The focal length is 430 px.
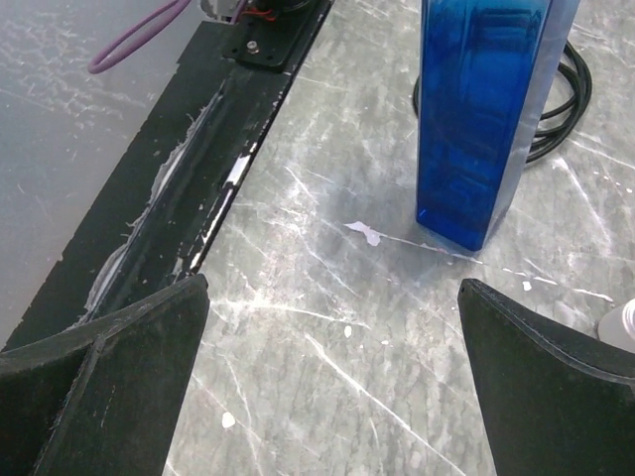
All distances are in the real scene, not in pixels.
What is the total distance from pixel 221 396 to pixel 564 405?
28.3 centimetres

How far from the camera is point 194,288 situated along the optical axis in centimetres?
14.2

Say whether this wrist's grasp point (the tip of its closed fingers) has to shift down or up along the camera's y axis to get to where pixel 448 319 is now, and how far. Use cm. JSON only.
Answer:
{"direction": "down", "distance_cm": 4.4}

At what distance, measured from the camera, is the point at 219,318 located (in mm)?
344

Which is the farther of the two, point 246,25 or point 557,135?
point 246,25

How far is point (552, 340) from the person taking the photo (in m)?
0.09

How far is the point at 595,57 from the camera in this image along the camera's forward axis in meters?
0.40

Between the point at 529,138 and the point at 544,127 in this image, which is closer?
the point at 529,138

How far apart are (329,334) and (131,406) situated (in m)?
0.23

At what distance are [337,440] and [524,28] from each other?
26.9cm

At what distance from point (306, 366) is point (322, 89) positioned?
26.6cm

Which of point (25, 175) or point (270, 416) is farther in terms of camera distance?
point (25, 175)

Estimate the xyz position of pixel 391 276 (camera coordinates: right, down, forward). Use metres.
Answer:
(0.059, 0.030, 0.340)

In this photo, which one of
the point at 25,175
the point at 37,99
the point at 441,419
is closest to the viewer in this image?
the point at 441,419

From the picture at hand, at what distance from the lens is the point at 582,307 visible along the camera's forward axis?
31.0 centimetres

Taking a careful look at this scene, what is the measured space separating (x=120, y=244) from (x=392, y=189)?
23.7 centimetres

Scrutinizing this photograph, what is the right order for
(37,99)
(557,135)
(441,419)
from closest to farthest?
(441,419) → (557,135) → (37,99)

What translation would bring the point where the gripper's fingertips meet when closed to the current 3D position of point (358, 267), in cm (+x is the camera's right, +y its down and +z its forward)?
(2.9, 0.6, 19.7)

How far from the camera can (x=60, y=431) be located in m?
0.08

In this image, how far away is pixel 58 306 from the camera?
36.1 cm

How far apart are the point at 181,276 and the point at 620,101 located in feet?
1.40

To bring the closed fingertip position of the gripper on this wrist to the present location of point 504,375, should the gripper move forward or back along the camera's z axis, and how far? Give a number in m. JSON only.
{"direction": "back", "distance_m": 0.046}

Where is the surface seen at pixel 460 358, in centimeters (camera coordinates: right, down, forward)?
(10.5, 8.8, 30.7)

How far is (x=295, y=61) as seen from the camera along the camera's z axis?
0.45 m

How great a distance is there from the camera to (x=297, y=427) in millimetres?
304

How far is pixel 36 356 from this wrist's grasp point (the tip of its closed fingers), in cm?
8.7

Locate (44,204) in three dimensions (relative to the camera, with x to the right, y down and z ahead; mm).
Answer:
(-248, -30, 407)
